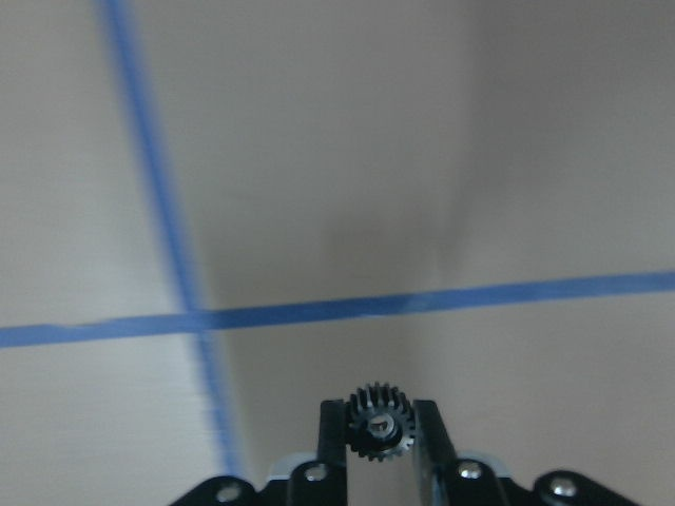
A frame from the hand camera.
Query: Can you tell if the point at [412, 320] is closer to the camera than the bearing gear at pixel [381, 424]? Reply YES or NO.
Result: NO
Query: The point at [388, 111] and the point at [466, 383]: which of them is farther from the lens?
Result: point at [466, 383]
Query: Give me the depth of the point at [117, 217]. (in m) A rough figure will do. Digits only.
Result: 0.22
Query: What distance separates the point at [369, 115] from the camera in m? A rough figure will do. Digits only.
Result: 0.21
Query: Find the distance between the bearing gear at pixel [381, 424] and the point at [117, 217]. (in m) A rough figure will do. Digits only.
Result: 0.15
